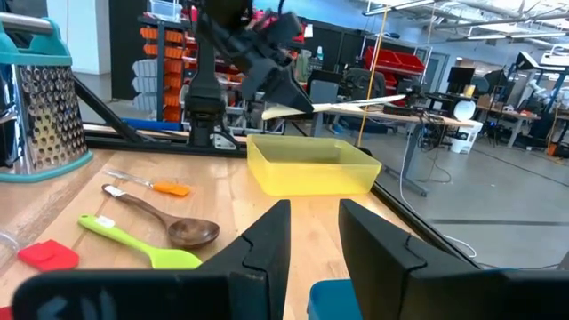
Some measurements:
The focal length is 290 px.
Query: Suppose the image were accidentally flipped left-to-right. On which side of centre would the wooden spoon at pixel (192,232) then be, right or left?
Result: right
Query: From the camera's view, to sweep the green spoon at pixel (166,258) away from the gripper, do you sweep to the right?
Result: no
